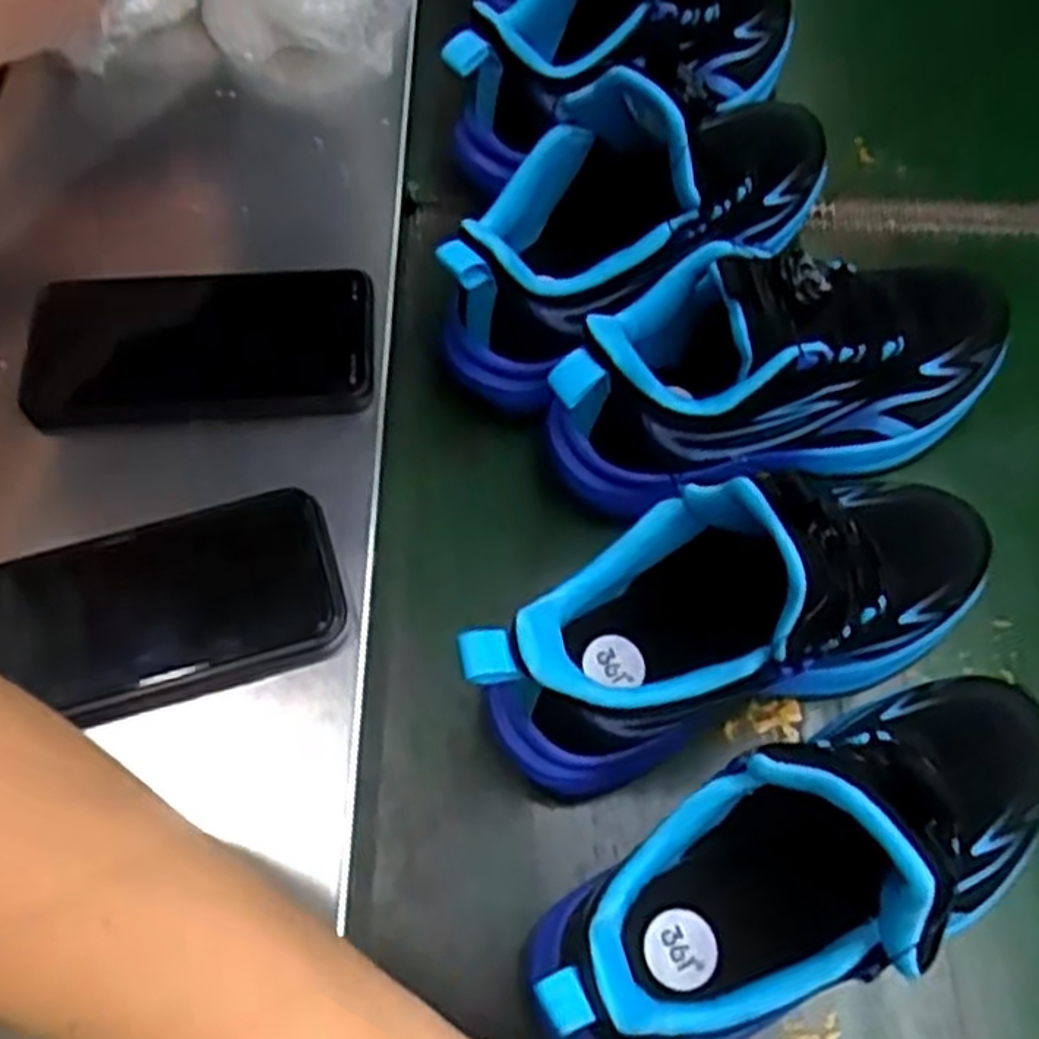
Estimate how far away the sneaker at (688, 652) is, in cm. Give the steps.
Opposite edges: (484, 709), (978, 512)
Real span across the view ≈ 20.9 cm
Span in the image = √((978 − 484)² + (709 − 512)²) = 532 px
Focal length ≈ 1010 px
Depth = focal length × real span ÷ span in the image = 1010 × 20.9 ÷ 532 = 39.7 cm
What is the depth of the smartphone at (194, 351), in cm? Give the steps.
Opposite edges: (24, 358), (372, 343)
Real span across the view ≈ 17.2 cm
Span in the image = √((372 − 24)² + (358 − 343)²) = 348 px
Depth = focal length × real span ÷ span in the image = 1010 × 17.2 ÷ 348 = 49.9 cm
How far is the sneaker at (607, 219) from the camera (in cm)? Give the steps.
Opposite edges: (443, 357), (809, 114)
Real span across the view ≈ 20.9 cm
Span in the image = √((809 − 443)² + (357 − 114)²) = 439 px
Depth = focal length × real span ÷ span in the image = 1010 × 20.9 ÷ 439 = 48.1 cm
